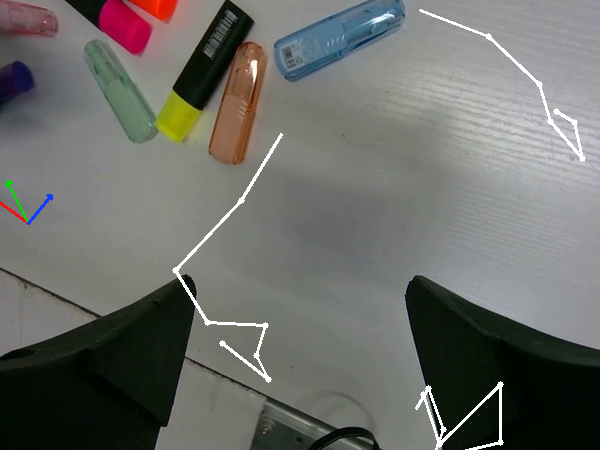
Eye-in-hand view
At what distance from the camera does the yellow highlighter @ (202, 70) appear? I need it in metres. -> about 0.261 meters
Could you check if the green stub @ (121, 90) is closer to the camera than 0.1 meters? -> no
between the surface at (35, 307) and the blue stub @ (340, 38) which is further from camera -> the surface at (35, 307)
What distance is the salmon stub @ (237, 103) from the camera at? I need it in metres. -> about 0.261 meters
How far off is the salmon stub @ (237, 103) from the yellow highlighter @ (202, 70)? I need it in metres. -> about 0.034 meters
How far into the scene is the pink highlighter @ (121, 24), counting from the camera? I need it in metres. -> about 0.270 meters
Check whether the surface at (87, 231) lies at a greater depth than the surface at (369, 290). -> yes
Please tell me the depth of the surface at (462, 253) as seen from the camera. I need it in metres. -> about 0.248 meters
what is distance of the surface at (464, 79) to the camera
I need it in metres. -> about 0.223 meters
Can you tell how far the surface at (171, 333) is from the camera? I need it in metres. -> about 0.121 meters
